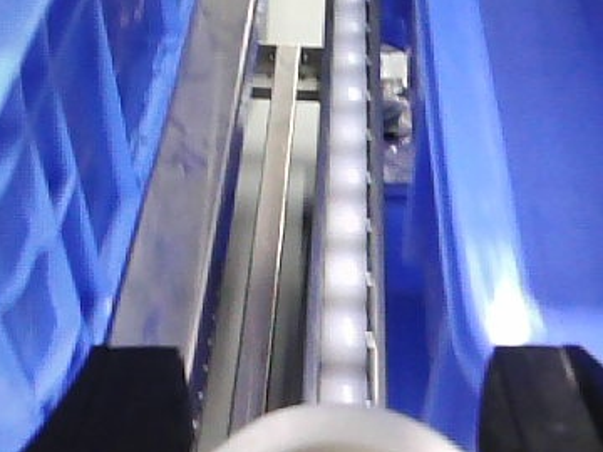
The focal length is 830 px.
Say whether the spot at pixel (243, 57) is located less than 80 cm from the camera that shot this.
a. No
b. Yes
b. Yes
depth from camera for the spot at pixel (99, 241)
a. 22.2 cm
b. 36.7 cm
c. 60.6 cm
b. 36.7 cm
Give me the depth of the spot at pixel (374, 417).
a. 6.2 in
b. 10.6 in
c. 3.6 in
c. 3.6 in
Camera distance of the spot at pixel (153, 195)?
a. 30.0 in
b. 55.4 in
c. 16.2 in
c. 16.2 in
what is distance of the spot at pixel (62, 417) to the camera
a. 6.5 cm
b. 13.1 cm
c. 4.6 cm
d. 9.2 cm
d. 9.2 cm
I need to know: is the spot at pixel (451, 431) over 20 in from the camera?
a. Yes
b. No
b. No
